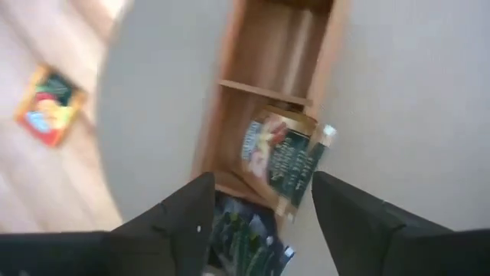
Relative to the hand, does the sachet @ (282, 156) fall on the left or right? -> Measured against the claw, the sachet @ (282, 156) lies right.
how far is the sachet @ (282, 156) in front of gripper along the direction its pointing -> Projected onto the approach axis, the distance from the fingertips to the sachet @ (282, 156) comes to 5.0 cm.
